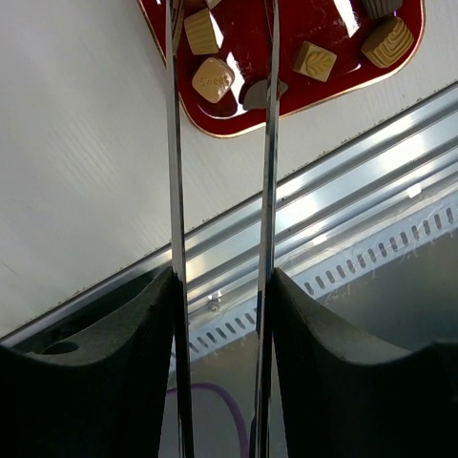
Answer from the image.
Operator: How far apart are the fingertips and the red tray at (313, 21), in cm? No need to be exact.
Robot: 20
